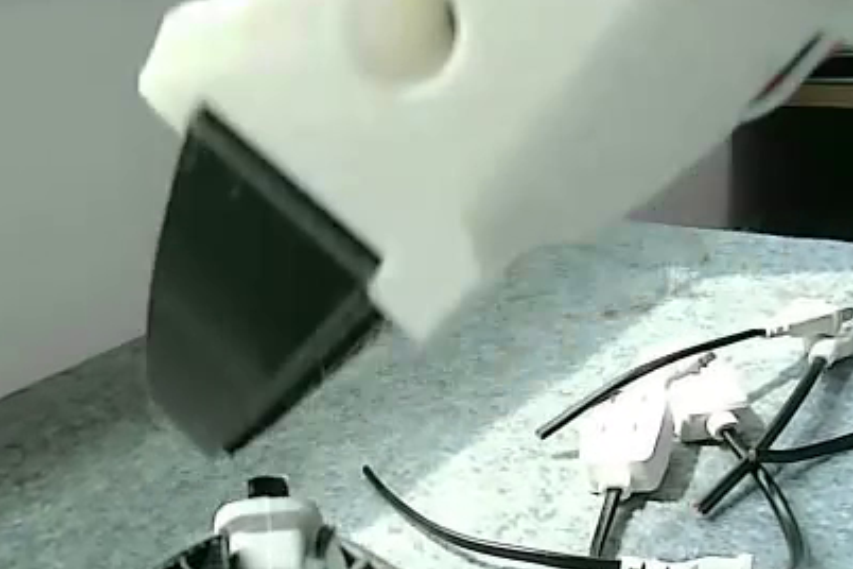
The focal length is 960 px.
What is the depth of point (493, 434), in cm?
41.7
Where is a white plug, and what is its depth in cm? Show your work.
Location: (627, 434)
Endpoints: (580, 437), (671, 437)
Apparent span = 671 - 580 = 91 px
Real span ≈ 3.4 cm
Distance from the camera = focal length × real span / apparent span = 960 × 3.4 / 91 = 35.9 cm
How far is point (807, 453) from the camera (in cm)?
37.0
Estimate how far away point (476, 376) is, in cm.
46.9
